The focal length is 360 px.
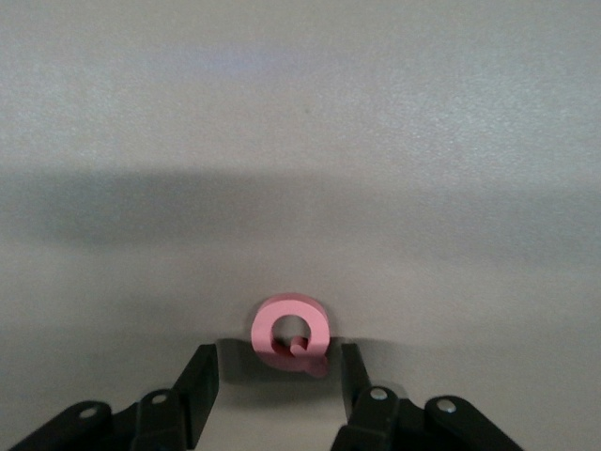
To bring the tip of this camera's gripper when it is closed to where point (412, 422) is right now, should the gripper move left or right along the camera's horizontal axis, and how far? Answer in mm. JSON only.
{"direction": "right", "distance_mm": 43}

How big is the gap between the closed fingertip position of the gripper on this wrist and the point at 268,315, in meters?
0.028

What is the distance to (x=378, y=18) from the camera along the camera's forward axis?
0.137m

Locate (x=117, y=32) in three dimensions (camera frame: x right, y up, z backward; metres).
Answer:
(-0.071, 0.075, -0.138)

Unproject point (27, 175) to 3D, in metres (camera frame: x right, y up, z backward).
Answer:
(-0.113, 0.021, -0.147)

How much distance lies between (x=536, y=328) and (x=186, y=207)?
15.8 centimetres

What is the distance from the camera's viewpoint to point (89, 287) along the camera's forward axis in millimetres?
155

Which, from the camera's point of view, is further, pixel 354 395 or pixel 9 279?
pixel 9 279

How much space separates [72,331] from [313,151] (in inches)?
5.13

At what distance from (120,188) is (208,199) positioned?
0.120ft

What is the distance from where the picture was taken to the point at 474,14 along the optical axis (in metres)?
0.136

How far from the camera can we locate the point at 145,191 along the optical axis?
0.148 meters

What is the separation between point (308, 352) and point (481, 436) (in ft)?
0.238

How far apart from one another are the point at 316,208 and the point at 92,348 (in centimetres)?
11.7

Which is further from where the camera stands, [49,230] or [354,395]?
[49,230]

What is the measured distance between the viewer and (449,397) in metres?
0.107

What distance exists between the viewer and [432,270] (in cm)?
15.2

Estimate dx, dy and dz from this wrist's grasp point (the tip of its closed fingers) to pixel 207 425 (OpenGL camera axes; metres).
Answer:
(-0.033, -0.031, -0.001)

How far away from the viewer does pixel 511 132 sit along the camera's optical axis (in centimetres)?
14.3

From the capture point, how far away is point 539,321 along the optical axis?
15.5 cm

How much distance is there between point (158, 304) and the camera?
0.156 metres

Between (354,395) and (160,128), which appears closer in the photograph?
(354,395)

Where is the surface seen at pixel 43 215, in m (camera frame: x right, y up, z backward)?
(-0.108, 0.005, -0.150)

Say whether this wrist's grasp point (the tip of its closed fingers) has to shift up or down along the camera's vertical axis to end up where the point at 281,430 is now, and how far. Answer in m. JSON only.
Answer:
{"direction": "down", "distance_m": 0.033}
